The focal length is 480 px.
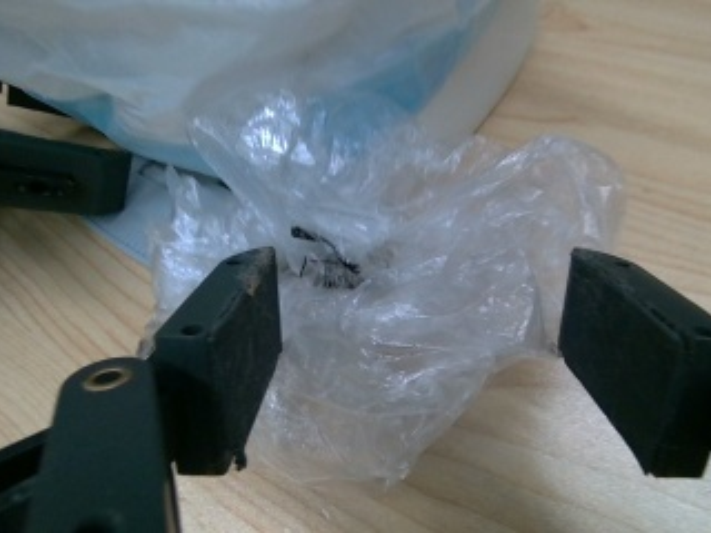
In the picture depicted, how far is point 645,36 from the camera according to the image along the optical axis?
0.206 m

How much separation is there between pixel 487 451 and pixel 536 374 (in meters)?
0.026

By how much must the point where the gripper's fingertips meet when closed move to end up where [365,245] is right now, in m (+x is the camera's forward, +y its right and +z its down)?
(0.000, -0.012, -0.011)

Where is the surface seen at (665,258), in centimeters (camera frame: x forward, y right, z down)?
(14.7, 9.8, -0.2)

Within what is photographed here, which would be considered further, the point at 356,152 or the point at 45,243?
the point at 45,243

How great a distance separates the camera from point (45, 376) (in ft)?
0.543

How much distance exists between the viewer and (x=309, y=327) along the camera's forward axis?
0.104 meters

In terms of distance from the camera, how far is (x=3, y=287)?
0.191m

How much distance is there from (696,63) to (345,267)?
186mm

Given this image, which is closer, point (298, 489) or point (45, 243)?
point (298, 489)

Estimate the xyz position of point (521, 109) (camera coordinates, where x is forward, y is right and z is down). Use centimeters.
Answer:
(19.4, 6.8, -6.4)

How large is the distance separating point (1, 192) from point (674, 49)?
26.2cm

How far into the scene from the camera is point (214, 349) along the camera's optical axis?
69mm

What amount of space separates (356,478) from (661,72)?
19.9 cm

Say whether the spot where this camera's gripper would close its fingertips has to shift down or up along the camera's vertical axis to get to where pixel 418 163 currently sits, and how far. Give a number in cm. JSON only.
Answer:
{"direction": "up", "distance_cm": 3.3}

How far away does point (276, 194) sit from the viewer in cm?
12.0

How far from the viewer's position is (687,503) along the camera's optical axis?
11.2 centimetres

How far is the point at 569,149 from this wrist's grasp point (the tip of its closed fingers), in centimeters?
5.4

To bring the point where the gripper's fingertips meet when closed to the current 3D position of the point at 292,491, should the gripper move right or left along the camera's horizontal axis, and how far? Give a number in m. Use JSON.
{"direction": "left", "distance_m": 0.032}

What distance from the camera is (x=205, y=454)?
2.85 inches

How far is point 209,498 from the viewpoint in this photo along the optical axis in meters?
0.134

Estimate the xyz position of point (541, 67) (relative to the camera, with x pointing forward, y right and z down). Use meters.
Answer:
(0.206, 0.081, -0.087)

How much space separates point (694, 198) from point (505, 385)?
95 millimetres

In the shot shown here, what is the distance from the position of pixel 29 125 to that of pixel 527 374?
257 mm

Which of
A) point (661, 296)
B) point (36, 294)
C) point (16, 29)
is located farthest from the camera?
point (36, 294)

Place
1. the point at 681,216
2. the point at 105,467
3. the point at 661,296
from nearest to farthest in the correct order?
the point at 105,467 → the point at 661,296 → the point at 681,216

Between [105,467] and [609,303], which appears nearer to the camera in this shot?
[105,467]
